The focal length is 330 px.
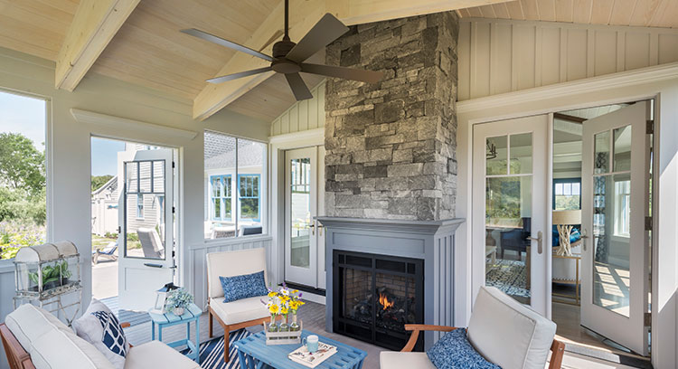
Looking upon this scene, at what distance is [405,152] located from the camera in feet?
10.6

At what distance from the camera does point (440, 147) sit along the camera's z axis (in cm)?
316

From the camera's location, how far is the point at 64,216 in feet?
10.2

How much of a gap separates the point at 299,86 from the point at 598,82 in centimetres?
254

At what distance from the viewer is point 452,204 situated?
137 inches

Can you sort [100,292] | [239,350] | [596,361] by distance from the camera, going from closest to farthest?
[239,350]
[596,361]
[100,292]

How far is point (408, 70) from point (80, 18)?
2.85m

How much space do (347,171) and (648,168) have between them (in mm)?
2625

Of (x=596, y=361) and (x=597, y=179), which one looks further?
(x=597, y=179)

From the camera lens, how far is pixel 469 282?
3.52 meters

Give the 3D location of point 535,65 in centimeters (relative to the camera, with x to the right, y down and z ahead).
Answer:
(188, -114, 319)

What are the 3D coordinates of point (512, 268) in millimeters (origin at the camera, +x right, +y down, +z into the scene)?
(1762, 851, 3404)

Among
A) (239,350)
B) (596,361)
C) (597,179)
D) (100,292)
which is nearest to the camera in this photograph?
(239,350)

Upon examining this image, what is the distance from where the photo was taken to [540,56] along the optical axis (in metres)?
3.17

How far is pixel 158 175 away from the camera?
420cm

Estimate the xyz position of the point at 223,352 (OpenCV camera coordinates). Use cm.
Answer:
(-109, 159, 317)

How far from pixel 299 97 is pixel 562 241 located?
14.5ft

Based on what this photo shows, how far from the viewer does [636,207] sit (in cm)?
288

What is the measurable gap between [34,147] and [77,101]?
0.56 m

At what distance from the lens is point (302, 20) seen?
3.01 metres

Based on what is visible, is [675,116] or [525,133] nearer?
[675,116]

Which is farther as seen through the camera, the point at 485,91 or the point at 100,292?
the point at 100,292

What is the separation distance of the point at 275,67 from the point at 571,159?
6119 mm
